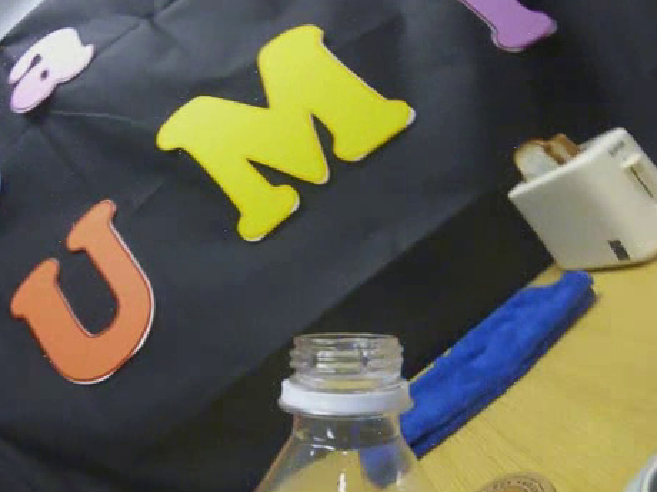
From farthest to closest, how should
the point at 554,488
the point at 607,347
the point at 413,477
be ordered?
the point at 607,347 > the point at 554,488 > the point at 413,477

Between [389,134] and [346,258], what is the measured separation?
220 mm

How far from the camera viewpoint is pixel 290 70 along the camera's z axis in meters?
0.671

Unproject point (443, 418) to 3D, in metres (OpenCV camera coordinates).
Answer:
(0.108, 0.178, 0.384)

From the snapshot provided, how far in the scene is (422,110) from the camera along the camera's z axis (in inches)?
26.09

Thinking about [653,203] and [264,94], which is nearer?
[653,203]

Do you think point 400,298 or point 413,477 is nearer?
point 413,477

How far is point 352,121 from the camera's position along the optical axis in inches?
25.91

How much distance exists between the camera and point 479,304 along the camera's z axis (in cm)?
63.1

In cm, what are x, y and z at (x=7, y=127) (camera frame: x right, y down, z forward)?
(-62.8, -31.9, 72.9)

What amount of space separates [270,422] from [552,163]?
0.568 meters

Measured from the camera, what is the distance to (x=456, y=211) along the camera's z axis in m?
0.640

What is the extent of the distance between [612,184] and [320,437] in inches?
18.17

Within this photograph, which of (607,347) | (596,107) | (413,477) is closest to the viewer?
(413,477)

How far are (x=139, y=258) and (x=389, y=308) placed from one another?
385 mm

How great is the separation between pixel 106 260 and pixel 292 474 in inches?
26.28

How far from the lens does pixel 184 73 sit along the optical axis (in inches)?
26.80

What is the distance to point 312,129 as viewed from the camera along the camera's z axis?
659 millimetres

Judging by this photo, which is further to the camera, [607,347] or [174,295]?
[174,295]

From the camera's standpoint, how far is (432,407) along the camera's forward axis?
0.401m

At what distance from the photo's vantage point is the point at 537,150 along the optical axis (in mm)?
546

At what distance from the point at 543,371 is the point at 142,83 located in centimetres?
74.6

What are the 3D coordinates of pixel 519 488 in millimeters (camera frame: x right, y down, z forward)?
(124, 169, 233)
